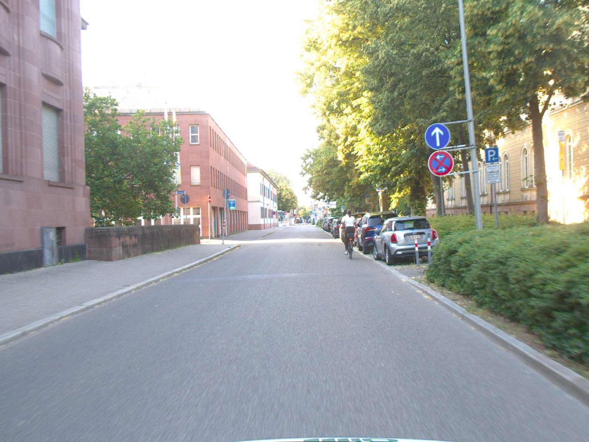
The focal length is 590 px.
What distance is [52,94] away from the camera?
1891 cm

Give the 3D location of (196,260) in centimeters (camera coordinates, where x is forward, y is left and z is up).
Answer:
(2291, 375, -145)

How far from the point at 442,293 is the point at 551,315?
4438 mm

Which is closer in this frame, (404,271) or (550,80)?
(550,80)

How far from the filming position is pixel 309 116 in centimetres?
4085

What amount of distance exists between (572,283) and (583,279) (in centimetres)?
16

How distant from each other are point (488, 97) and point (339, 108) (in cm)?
1739

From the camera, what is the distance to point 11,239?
15661 millimetres

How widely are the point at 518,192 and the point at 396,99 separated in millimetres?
31954

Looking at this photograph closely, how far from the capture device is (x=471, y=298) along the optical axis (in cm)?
1027

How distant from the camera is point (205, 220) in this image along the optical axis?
46334 mm

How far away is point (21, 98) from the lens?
16.6 meters

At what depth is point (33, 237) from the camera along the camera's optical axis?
16.9 meters

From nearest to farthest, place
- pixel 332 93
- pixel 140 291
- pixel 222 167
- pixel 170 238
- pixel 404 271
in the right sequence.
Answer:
pixel 140 291 < pixel 404 271 < pixel 170 238 < pixel 332 93 < pixel 222 167

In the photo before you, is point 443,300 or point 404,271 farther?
point 404,271

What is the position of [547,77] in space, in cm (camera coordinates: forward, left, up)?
(1536, -666, 359)

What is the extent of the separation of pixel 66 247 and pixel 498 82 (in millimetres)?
13625

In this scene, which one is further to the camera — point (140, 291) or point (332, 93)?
point (332, 93)

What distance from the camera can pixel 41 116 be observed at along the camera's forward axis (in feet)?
58.8

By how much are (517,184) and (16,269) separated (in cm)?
4447

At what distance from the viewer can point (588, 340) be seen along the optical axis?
5.67m

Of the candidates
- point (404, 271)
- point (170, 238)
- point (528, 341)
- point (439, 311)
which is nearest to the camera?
point (528, 341)

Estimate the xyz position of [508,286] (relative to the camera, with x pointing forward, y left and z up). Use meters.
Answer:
(8.24, -3.01, -0.87)
